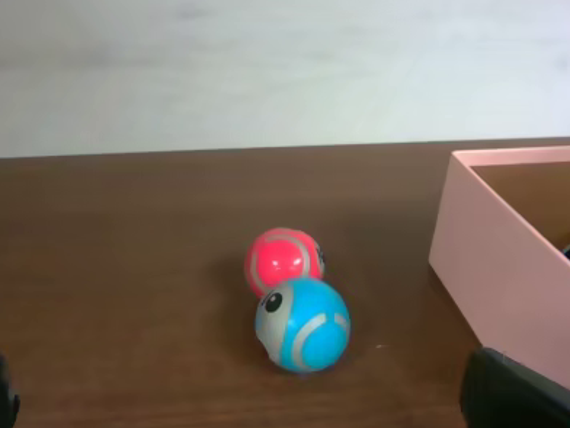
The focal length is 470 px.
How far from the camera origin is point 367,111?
0.621 m

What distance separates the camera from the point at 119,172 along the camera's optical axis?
55.8 cm

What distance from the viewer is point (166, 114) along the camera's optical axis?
1.941 ft

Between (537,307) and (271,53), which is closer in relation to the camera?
(537,307)

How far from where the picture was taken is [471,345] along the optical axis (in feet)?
1.100

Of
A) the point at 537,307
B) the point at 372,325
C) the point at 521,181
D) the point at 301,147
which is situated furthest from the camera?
the point at 301,147

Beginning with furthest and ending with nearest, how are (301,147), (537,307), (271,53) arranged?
1. (301,147)
2. (271,53)
3. (537,307)

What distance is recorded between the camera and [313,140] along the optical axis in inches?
24.91

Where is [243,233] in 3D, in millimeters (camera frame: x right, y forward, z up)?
(-40, 449, -19)

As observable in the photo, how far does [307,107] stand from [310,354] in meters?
0.395

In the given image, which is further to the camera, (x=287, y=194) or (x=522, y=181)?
(x=287, y=194)

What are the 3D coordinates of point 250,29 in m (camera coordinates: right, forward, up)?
(-0.041, 0.552, 0.217)

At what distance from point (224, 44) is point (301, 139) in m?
0.157

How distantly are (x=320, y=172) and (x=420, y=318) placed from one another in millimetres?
250

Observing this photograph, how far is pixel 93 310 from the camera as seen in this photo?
13.80 inches

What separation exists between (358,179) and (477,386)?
46.5 cm

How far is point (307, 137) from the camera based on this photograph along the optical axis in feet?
2.065

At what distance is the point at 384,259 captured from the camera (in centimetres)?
41.8

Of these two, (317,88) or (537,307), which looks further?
(317,88)

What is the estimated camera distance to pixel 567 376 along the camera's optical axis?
0.250 m

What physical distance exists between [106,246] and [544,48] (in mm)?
565

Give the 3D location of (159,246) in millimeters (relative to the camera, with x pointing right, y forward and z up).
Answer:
(-116, 426, -30)

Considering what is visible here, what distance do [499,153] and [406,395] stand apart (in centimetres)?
18.8
